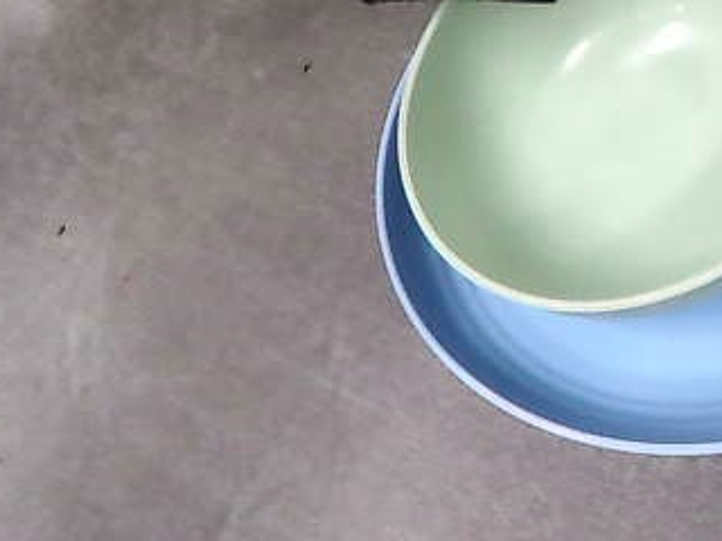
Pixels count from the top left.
What distance separates point [39, 451] from the camera? ~39.4 centimetres
How much distance separates the camera from the bowl at [639, 89]? ~35.2 centimetres
Report the point-to-point distance between the bowl at [639, 89] and point [21, 488]. ~27.2 centimetres
Could you work out the distance between point [39, 451] and point [594, 427]? ~21.7 centimetres
Can you tell me which is farther away, point [199, 46] or point [515, 321]? point [199, 46]
